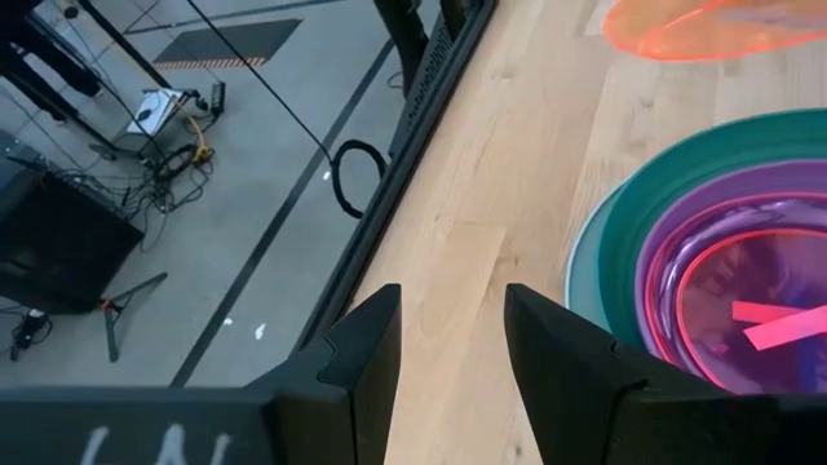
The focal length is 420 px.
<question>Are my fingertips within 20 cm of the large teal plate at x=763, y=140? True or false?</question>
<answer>False.</answer>
